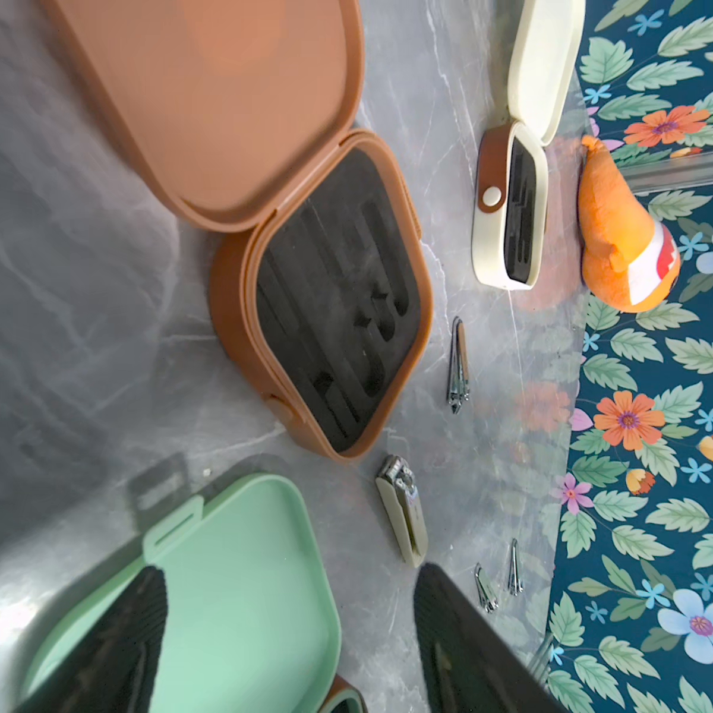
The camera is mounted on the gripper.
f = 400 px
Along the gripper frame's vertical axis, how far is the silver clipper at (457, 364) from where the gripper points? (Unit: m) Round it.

Down 0.04 m.

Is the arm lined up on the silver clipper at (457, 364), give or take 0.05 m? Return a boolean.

False

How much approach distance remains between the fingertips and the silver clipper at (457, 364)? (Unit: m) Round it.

0.19 m.

